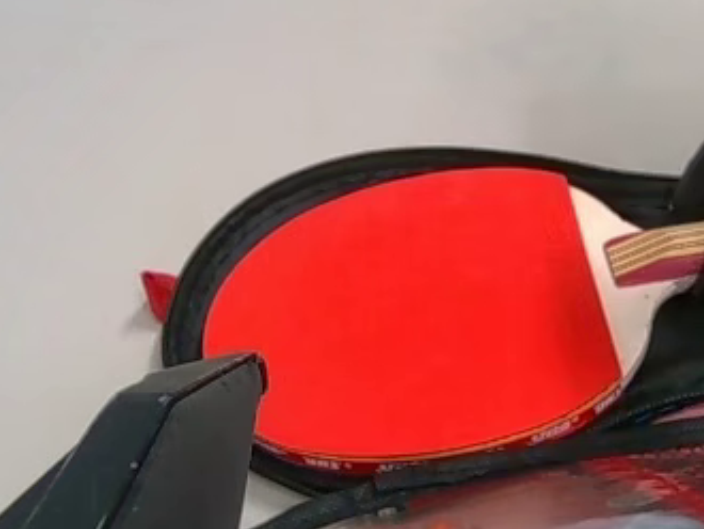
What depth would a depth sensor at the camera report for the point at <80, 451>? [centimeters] The camera sees the point at <80, 451> at a depth of 7.4 cm.
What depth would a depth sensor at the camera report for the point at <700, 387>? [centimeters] The camera sees the point at <700, 387> at a depth of 25.1 cm.
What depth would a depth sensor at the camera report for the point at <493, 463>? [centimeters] The camera sees the point at <493, 463> at a depth of 24.4 cm.
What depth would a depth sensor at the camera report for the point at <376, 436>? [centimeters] The camera sees the point at <376, 436> at a depth of 25.9 cm.
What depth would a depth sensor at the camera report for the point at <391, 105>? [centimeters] The camera sees the point at <391, 105> at a depth of 40.3 cm.
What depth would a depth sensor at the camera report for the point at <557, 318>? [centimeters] The camera sees the point at <557, 318> at a depth of 27.6 cm.
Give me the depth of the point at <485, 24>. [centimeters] The camera's distance to the point at <485, 24> comes out to 44.5 cm.
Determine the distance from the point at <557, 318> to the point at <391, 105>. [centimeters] The Euclidean distance from the point at <557, 318> to the point at <391, 105> measures 16.5 cm.
